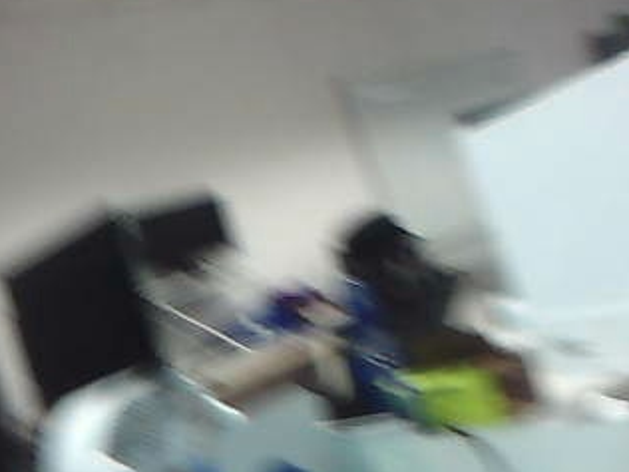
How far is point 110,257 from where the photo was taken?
170.5 centimetres

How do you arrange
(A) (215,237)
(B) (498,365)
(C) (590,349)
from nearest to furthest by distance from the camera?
1. (C) (590,349)
2. (B) (498,365)
3. (A) (215,237)

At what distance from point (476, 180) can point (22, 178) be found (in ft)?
12.076

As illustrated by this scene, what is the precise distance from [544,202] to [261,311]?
12.385 ft

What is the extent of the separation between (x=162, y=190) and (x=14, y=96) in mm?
889

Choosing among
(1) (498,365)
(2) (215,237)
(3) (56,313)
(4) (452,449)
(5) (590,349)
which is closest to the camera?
(4) (452,449)

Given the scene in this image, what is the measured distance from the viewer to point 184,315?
448.8 centimetres

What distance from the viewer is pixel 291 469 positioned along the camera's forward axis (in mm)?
1006

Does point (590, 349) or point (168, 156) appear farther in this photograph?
point (168, 156)

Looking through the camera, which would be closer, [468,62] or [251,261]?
[251,261]

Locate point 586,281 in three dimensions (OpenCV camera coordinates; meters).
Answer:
(0.293, 0.049, 0.995)

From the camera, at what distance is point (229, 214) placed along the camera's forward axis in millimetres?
4706

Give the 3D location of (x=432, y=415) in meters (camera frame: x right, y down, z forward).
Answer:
(0.151, 0.229, 1.173)

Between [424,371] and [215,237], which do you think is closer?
[424,371]

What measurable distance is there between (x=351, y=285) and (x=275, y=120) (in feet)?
13.983

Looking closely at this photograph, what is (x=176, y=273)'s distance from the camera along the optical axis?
4.505m

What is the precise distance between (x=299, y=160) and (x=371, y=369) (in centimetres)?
423.7

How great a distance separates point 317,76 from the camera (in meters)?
5.646

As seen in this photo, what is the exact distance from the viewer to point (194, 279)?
4.618 meters

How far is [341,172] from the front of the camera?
216.10 inches

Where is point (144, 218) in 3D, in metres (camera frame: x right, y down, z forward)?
(-0.833, -0.088, 4.394)

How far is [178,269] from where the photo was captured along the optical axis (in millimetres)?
4472

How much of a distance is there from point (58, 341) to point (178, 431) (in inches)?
28.74
